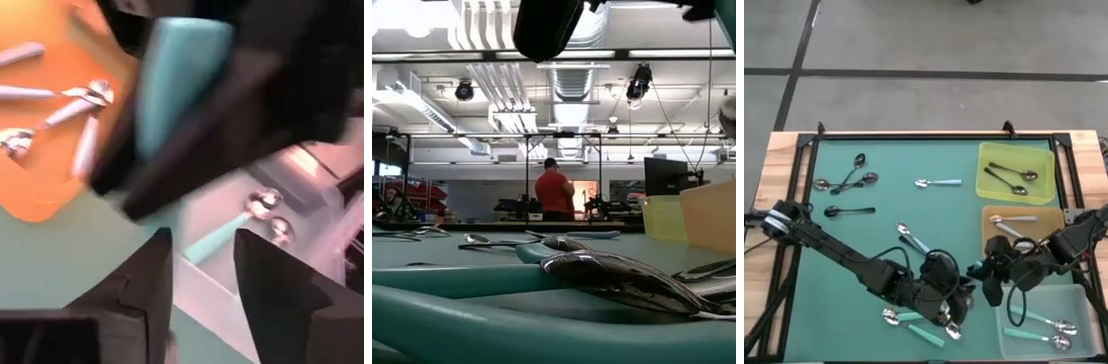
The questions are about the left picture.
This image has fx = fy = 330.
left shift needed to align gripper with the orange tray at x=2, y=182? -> Yes.
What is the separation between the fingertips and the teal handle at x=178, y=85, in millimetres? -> 51 millimetres.
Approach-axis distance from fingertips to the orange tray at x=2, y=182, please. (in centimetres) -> 12.5 centimetres.
